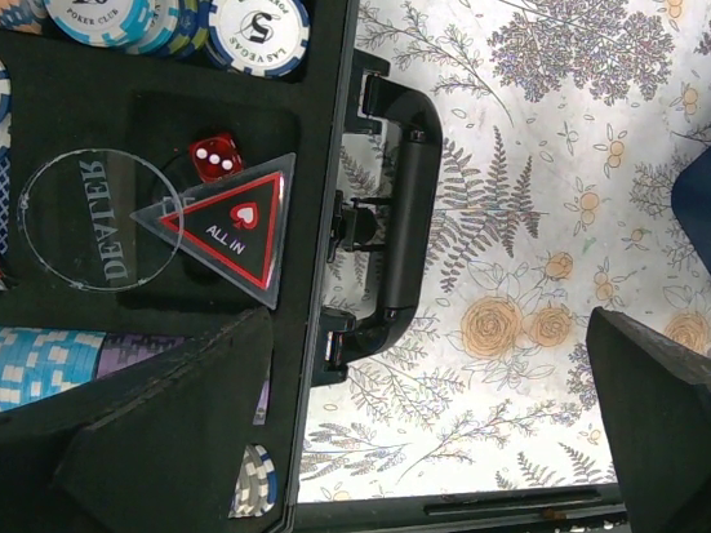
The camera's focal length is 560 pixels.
> Which side of centre, left or right, is the only one the part of the poker case located at (97, 98) is present in?
left
> Should someone who says the red die located at (214, 156) appears right of the gripper in the wrist camera view be corrected?
yes
